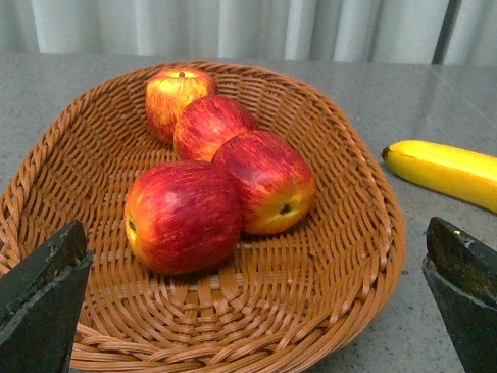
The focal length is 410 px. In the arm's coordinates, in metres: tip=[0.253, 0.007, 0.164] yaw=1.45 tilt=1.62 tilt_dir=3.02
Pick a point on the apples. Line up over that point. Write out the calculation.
Apples: pixel (185, 215)
Spot straight below the gripper: below the picture
Gap right in the picture ≈ -0.022 m
Gap up in the picture ≈ 0.103 m
Picture right, in the arm's axes = (cos(yaw), sin(yaw)) = (cos(1.45), sin(1.45)) = (0.121, 0.993)
Picture up, in the arm's axes = (-sin(yaw), cos(yaw)) = (-0.993, 0.121)
Move = gap right × picture right + gap up × picture up = -0.022 × (0.121, 0.993) + 0.103 × (-0.993, 0.121) = (-0.105, -0.009) m
New position = tip + move = (0.253, 0.007) + (-0.105, -0.009) = (0.148, -0.002) m
Length of the move = √((-0.105)² + (-0.009)²) = 0.105 m
Lined up already (within 0.02 m)? 0.105 ≥ 0.02, so no
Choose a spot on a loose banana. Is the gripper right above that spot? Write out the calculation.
Loose banana: pixel (466, 179)
Spot straight below the gripper: below the picture
Gap right in the picture ≈ 0.204 m
Gap up in the picture ≈ 0.197 m
Picture right, in the arm's axes = (cos(yaw), sin(yaw)) = (cos(1.45), sin(1.45)) = (0.121, 0.993)
Picture up, in the arm's axes = (-sin(yaw), cos(yaw)) = (-0.993, 0.121)
Move = gap right × picture right + gap up × picture up = 0.204 × (0.121, 0.993) + 0.197 × (-0.993, 0.121) = (-0.171, 0.226) m
New position = tip + move = (0.253, 0.007) + (-0.171, 0.226) = (0.082, 0.233) m
Length of the move = √((-0.171)² + 0.226²) = 0.283 m
Lined up (within 0.02 m)? 0.283 ≥ 0.02, so no
